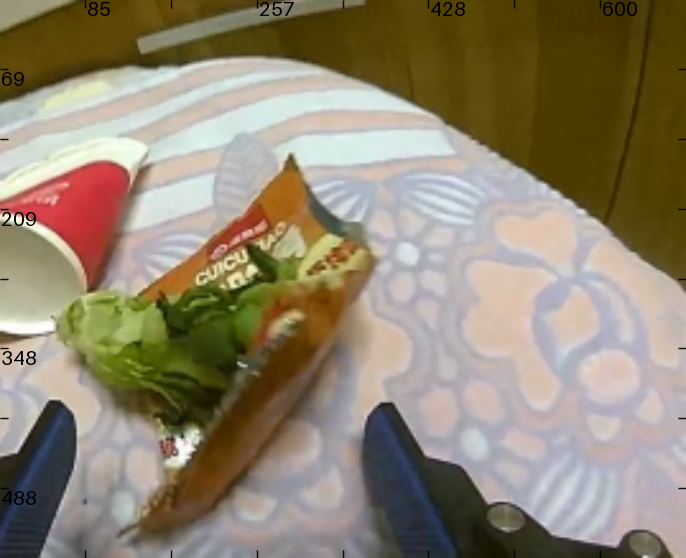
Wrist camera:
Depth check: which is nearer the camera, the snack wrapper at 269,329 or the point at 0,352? the snack wrapper at 269,329
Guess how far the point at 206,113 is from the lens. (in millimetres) 228 mm
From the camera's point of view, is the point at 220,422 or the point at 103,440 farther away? the point at 103,440
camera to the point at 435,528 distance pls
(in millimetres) 80 mm
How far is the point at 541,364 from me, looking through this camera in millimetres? 144 mm
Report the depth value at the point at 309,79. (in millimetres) 238 mm
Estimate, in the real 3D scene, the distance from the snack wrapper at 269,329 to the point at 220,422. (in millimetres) 20 mm
